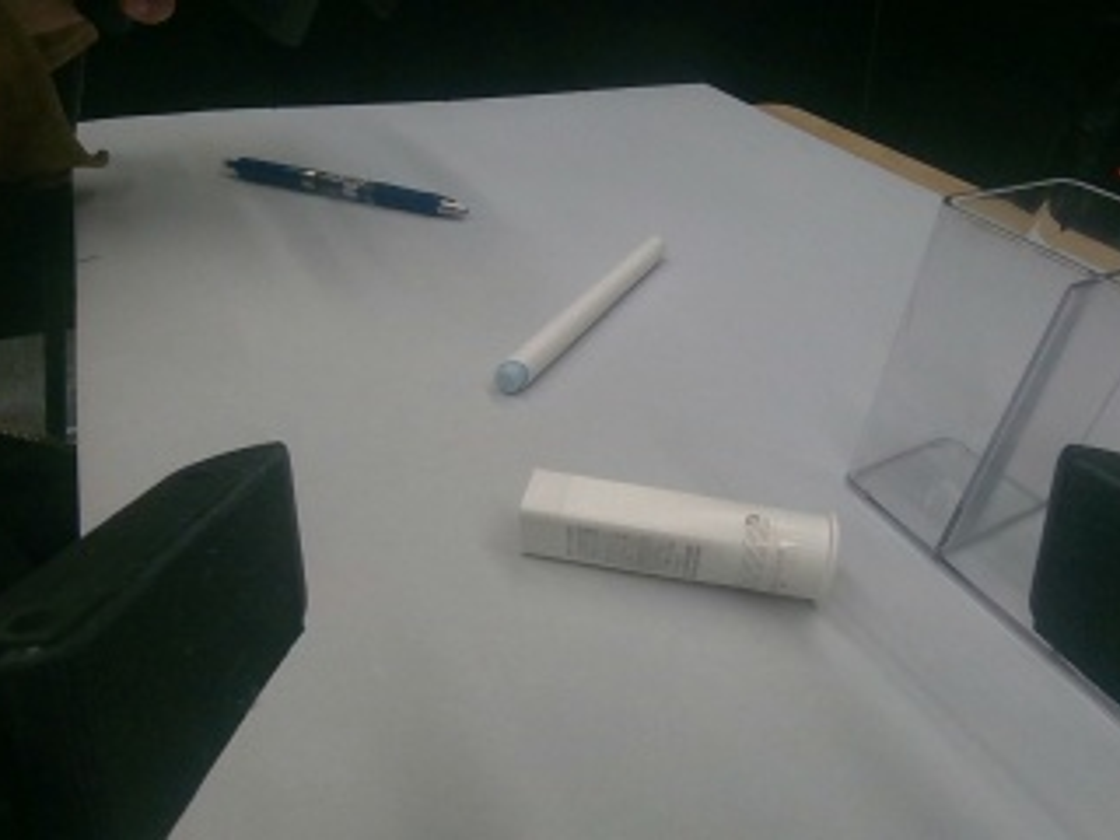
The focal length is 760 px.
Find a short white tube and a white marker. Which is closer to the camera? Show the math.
Short white tube: pixel (603, 523), depth: about 21.3 cm
White marker: pixel (575, 320), depth: about 32.0 cm
Depths: 21.3 < 32.0
Closer: short white tube
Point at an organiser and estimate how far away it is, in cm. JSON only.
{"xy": [1107, 330], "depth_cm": 17.3}
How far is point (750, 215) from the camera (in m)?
0.454
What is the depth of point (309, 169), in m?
0.457
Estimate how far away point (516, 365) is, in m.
0.287
